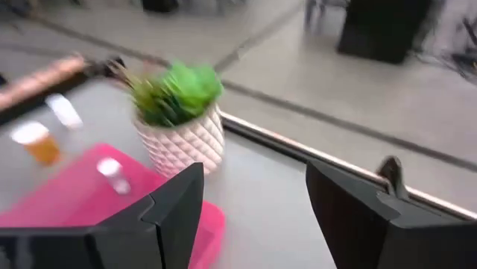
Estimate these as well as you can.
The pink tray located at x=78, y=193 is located 15.0 in from the end effector's fingertips.
